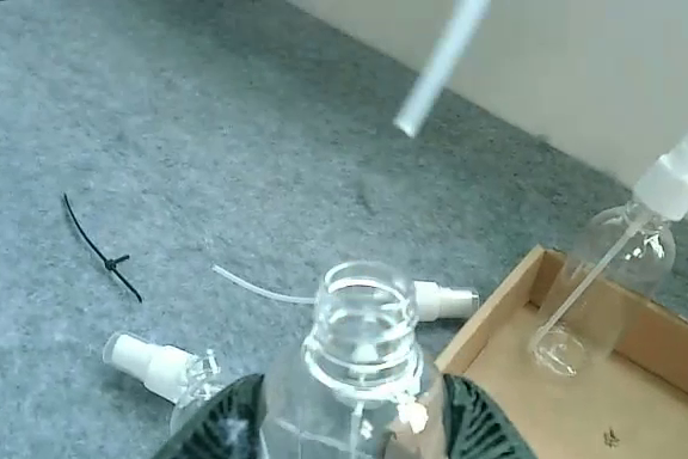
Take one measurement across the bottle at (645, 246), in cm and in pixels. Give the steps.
Actual span: about 3.8 cm
Edge pixels: (600, 213), (671, 265)
Apparent span = sqrt((671 - 600)^2 + (265 - 213)^2) = 88 px
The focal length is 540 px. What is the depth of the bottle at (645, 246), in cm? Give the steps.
Depth = focal length * actual span / apparent span = 540 * 3.8 / 88 = 23.3 cm
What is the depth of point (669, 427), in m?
0.28
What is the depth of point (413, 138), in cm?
44.5
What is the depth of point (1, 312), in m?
0.28
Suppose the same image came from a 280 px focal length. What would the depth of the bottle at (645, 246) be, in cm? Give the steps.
Depth = focal length * actual span / apparent span = 280 * 3.8 / 88 = 12.1 cm
